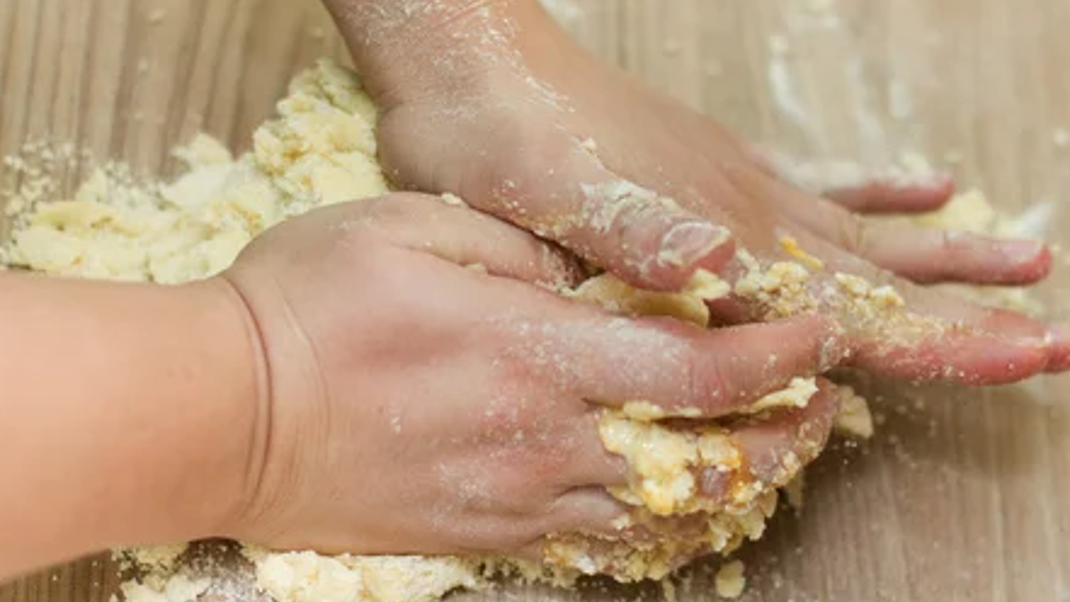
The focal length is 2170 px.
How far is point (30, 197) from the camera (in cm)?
54.2
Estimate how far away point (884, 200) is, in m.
0.57
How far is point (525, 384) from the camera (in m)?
0.48
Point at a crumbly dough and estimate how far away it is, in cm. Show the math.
Position in the image: (345, 171)
Endpoints: (83, 185), (753, 535)
Apparent size = sqrt((753 - 83)**2 + (535 - 185)**2) = 756 px
Actual size ~ 18.1 cm
Distance = focal length * actual size / apparent size = 2170 * 18.1 / 756 = 52.0 cm
